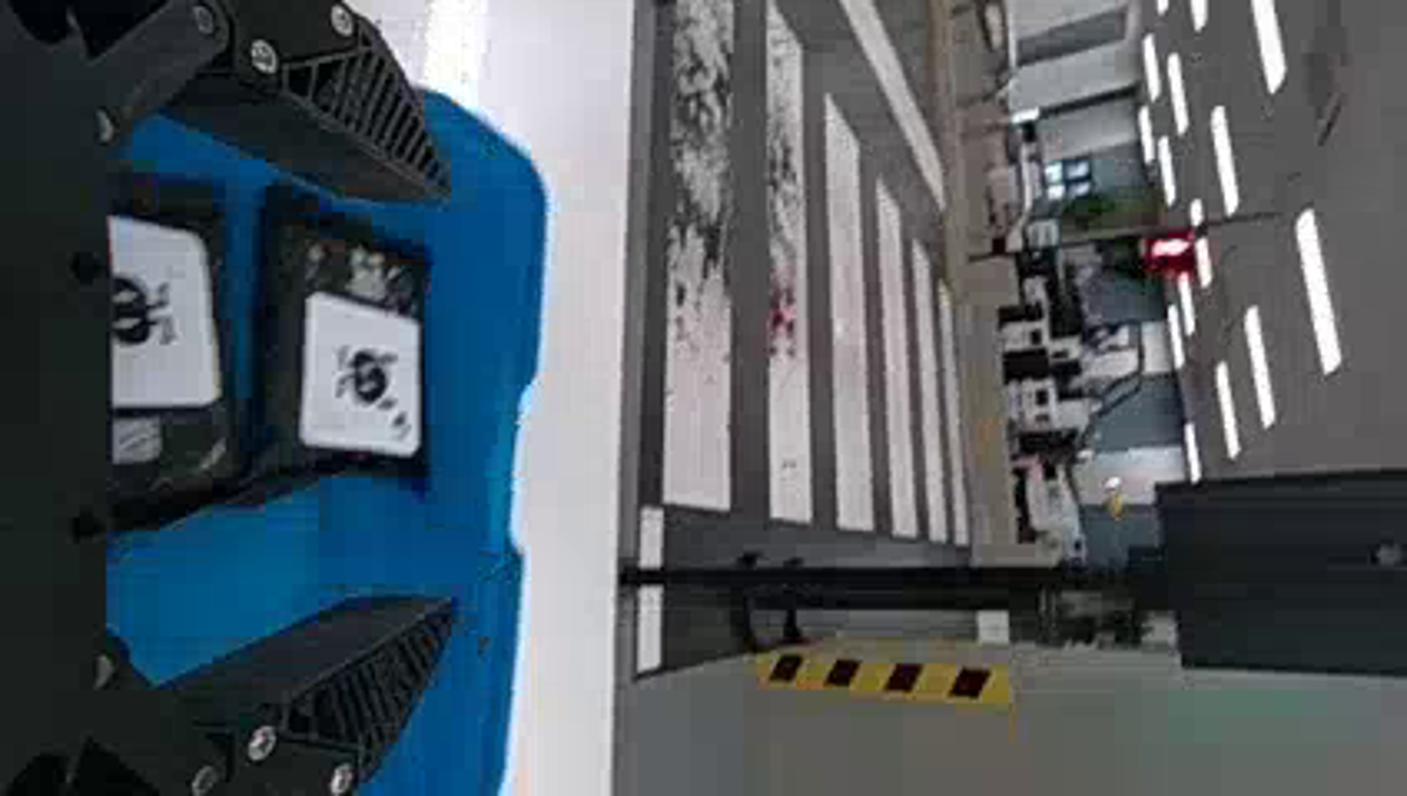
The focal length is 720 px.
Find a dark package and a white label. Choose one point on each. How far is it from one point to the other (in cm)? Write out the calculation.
Dark package: pixel (174, 402), depth ≈ 26.5 cm
White label: pixel (360, 416), depth ≈ 31.8 cm
Gap across the image ≈ 4.4 cm
Depth gap = 31.8 − 26.5 = 5.3 cm
Total distance = √(gap across the image² + depth gap²) = √(4.4² + 5.3²) = 6.9 cm
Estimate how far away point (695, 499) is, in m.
2.11
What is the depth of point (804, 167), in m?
3.22
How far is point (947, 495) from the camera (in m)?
5.15
